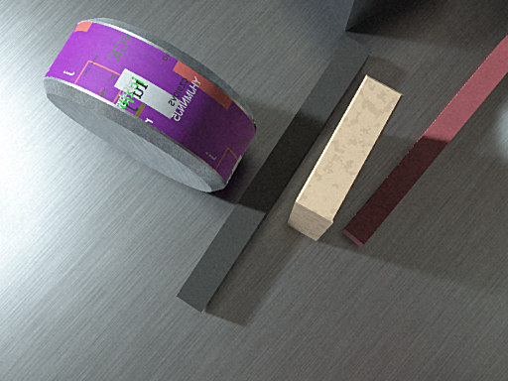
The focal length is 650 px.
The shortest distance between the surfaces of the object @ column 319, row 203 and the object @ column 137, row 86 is 2.9cm.
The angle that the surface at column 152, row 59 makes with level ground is 3 deg.
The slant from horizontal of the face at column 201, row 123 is 41 deg.
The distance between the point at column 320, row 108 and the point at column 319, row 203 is 7.4cm.
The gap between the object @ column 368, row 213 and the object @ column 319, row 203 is 0.8cm.
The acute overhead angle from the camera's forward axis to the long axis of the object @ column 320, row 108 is 35 deg.
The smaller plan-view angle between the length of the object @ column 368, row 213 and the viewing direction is 42 deg.
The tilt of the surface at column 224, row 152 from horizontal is 66 deg.
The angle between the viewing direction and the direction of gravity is 10 deg.
